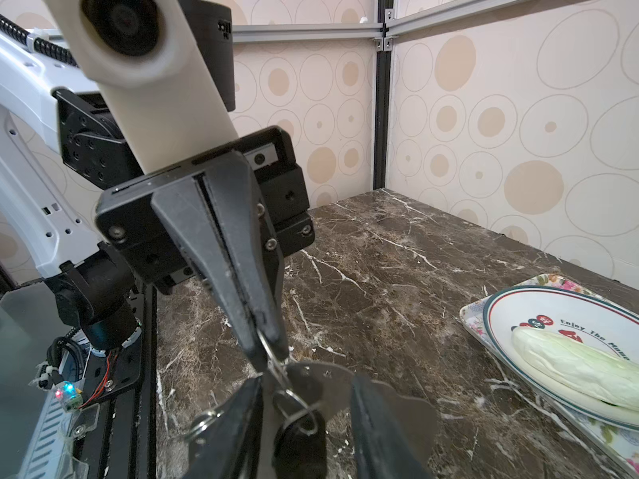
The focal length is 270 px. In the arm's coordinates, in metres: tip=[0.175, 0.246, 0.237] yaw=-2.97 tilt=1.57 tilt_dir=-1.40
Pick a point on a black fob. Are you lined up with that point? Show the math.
Black fob: at (298, 444)
Spot straight below the gripper: (307, 390)
Offset right in the image ≈ -0.003 m
Offset up in the image ≈ -0.012 m
Image right, in the arm's axes = (cos(yaw), sin(yaw)) = (cos(-2.97), sin(-2.97)) = (-0.985, -0.171)
Image up, in the arm's axes = (-sin(yaw), cos(yaw)) = (0.171, -0.985)
Move = offset right × image right + offset up × image up = -0.003 × (-0.985, -0.171) + (-0.012) × (0.171, -0.985) = (0.001, 0.012) m
Target = tip + move = (0.175, 0.246) + (0.001, 0.012) = (0.176, 0.258) m
Distance to move = √(0.001² + 0.012²) = 0.012 m
Lined up (within 0.02 m)? 0.012 < 0.02, so yes
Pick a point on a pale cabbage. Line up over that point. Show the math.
Pale cabbage: at (594, 373)
Spot straight below the gripper: (307, 390)
Offset right in the image ≈ 0.280 m
Offset up in the image ≈ 0.125 m
Image right, in the arm's axes = (cos(yaw), sin(yaw)) = (cos(-2.97), sin(-2.97)) = (-0.985, -0.171)
Image up, in the arm's axes = (-sin(yaw), cos(yaw)) = (0.171, -0.985)
Move = offset right × image right + offset up × image up = 0.280 × (-0.985, -0.171) + 0.125 × (0.171, -0.985) = (-0.254, -0.171) m
Target = tip + move = (0.175, 0.246) + (-0.254, -0.171) = (-0.079, 0.075) m
Distance to move = √((-0.254)² + (-0.171)²) = 0.306 m
Lined up to begin with (within 0.02 m)? 0.306 ≥ 0.02, so no
